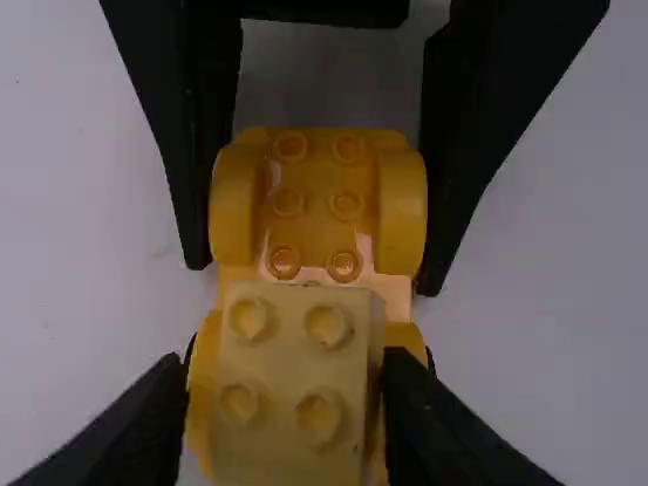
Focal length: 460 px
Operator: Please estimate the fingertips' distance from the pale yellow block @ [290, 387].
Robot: My estimate: 1.3cm.
